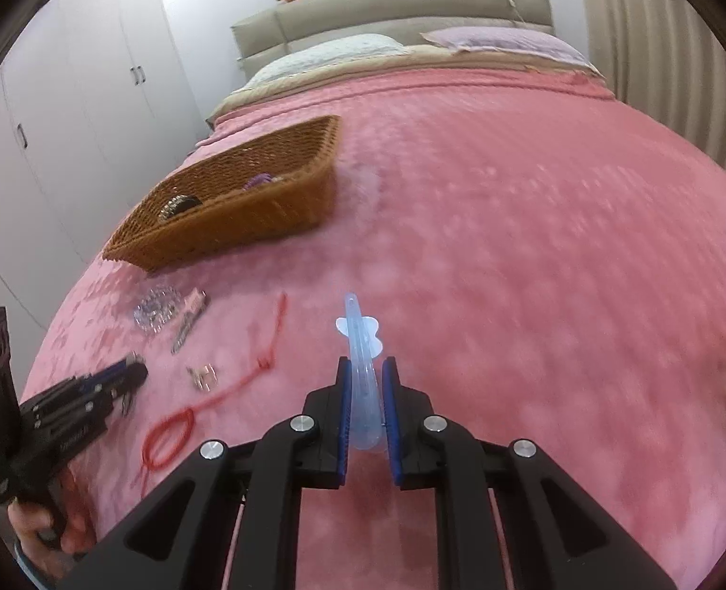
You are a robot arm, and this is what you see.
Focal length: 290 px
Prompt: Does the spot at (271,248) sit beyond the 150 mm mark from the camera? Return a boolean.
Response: True

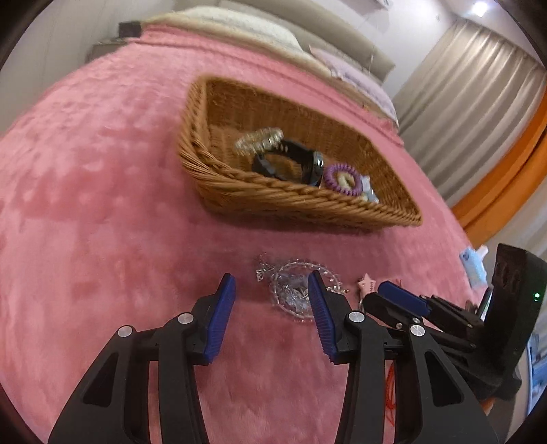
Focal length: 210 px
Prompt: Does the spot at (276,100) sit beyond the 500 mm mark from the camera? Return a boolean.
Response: False

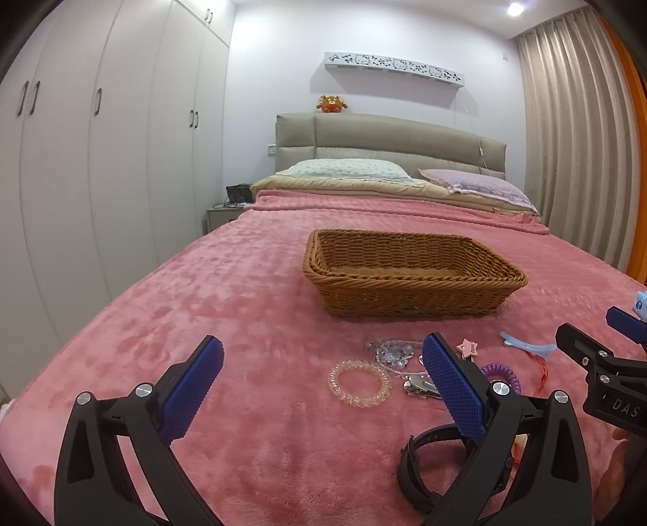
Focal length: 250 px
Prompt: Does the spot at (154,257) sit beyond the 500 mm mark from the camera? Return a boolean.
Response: True

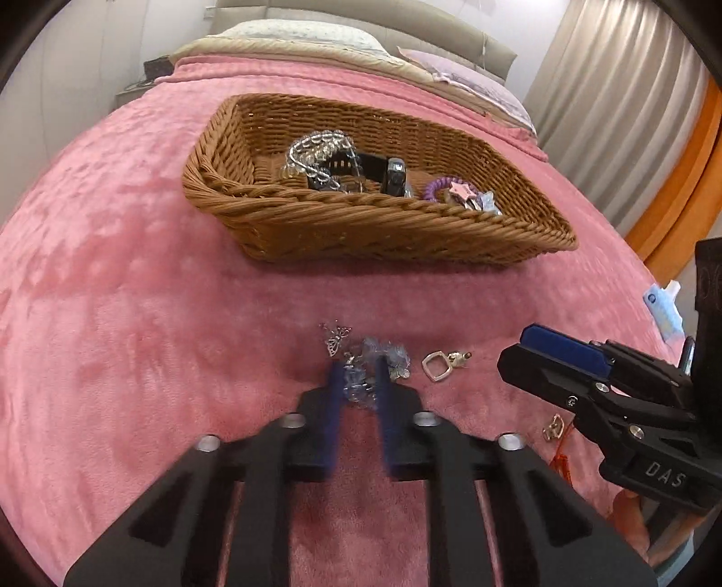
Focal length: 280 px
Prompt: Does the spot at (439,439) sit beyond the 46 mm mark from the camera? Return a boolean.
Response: True

